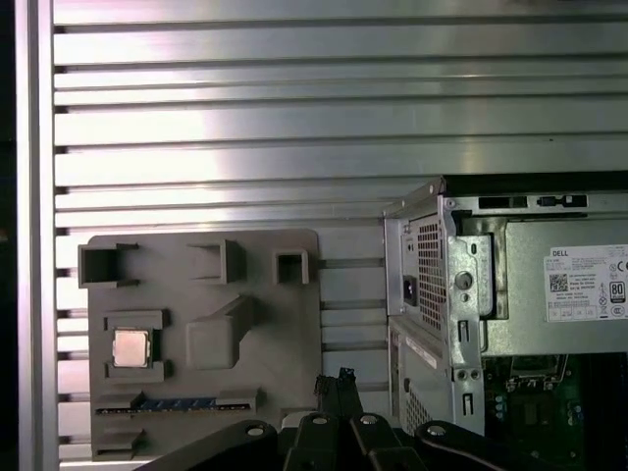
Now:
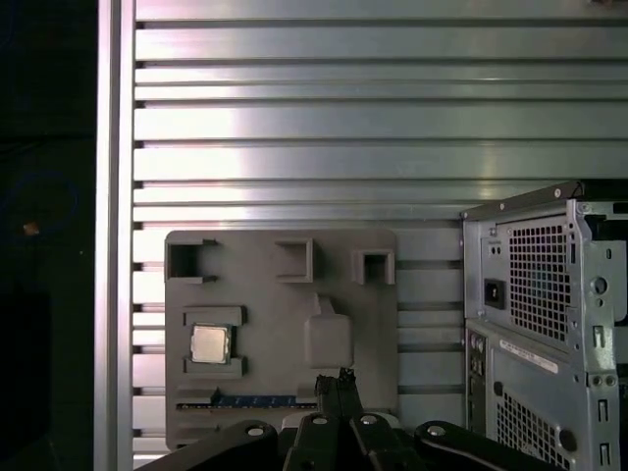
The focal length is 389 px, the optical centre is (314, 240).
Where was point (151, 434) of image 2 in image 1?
[77, 440]
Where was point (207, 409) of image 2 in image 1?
[127, 414]
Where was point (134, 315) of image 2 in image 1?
[59, 321]
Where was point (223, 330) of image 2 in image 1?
[144, 333]
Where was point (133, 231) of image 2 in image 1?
[56, 236]
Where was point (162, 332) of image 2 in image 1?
[86, 337]
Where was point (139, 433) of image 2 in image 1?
[67, 440]
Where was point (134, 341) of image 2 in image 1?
[59, 348]
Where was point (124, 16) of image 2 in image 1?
[41, 20]
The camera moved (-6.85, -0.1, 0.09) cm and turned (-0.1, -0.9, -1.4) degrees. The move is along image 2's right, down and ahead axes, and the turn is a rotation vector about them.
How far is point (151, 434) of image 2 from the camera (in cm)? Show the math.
Same point in image 1: (77, 440)
Lens distortion: small
Without the rotation = (77, 440) rotated by (0.1, 0.9, 1.4) degrees = (81, 432)
Shift in x = 81 - 151 = -70 px
Pixels from centre = 81 - 314 = -233 px
Depth = (focal length × move right - pixels from centre × move ahead) / shift = (389 × (-6.85) - (-233) × 0.09) / (-70) = (-2664.65 - (-20.97)) / (-70) = -2643.68 / (-70) = 37.8 cm
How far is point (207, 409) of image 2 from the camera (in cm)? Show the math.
Same point in image 1: (127, 414)
Lens distortion: small
Without the rotation = (127, 414) rotated by (0.1, 0.9, 1.4) degrees = (130, 407)
Shift in x = 130 - 207 = -77 px
Pixels from centre = 130 - 314 = -184 px
Depth = (focal length × move right - pixels from centre × move ahead) / shift = (389 × (-6.85) - (-184) × 0.09) / (-77) = (-2664.65 - (-16.56)) / (-77) = -2648.09 / (-77) = 34.4 cm
